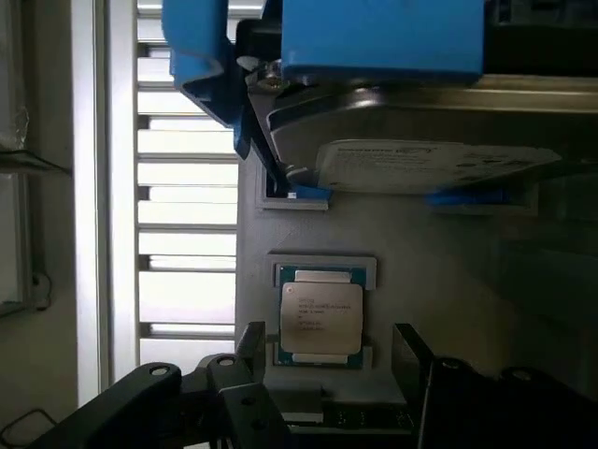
what's the real distance pixel (x=139, y=304) to pixel (x=542, y=166)
Measure in cm. A rough figure will do. Just the number.
Answer: 21
What's the as-the-crow-flies distance from pixel (x=157, y=120) to pixel (x=547, y=253) (cm)? A rough figure will do. Just the number.
Answer: 21
Let me check the distance from pixel (x=294, y=175) to pixel (x=243, y=97). Measure in cm. A rough figure will do. Just the number.
Answer: 7
which one closer to camera, pixel (x=547, y=253) or pixel (x=157, y=120)?
Answer: pixel (x=547, y=253)
Work out which of pixel (x=542, y=166) and pixel (x=294, y=175) is closer to the camera.
Answer: pixel (x=542, y=166)
